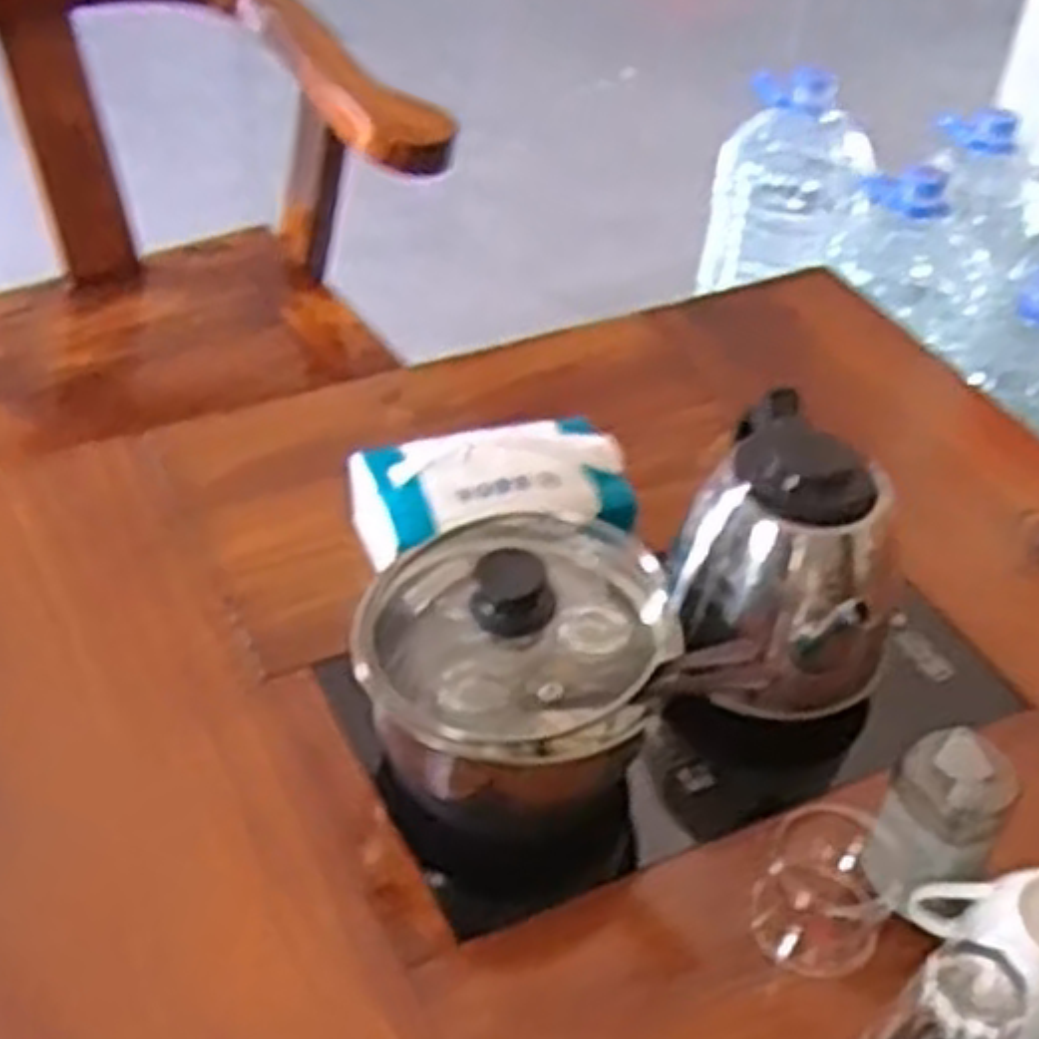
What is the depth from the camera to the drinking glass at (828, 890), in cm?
69.1
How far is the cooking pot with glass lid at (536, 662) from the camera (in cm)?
74.5
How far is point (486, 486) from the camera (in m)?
0.844
